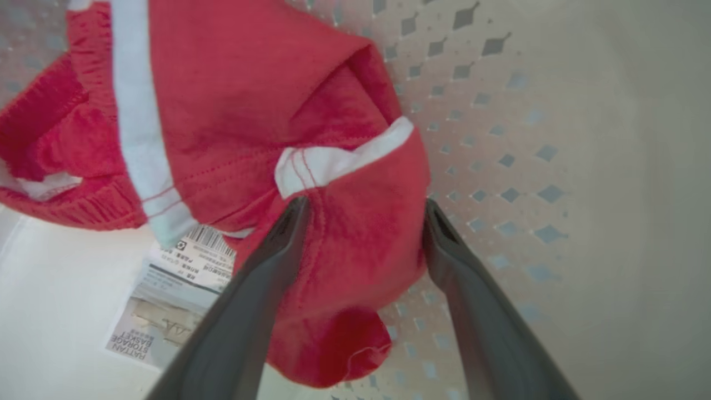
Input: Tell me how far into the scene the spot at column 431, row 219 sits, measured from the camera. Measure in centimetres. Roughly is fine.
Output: 9
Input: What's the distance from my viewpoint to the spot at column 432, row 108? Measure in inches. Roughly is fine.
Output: 5
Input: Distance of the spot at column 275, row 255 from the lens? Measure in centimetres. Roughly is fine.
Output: 7
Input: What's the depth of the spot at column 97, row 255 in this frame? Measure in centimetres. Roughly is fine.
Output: 14
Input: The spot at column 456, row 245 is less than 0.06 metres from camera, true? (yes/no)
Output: no
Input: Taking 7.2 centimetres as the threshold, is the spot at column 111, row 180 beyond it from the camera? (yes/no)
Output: yes
